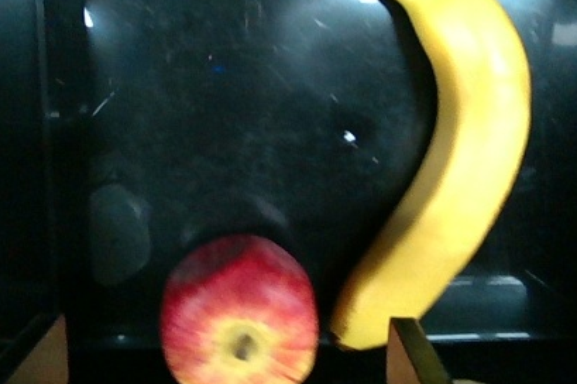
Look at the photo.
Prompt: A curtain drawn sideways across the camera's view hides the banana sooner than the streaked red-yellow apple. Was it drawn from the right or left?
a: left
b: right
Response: b: right

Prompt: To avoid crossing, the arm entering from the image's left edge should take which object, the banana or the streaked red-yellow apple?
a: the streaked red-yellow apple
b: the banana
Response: a: the streaked red-yellow apple

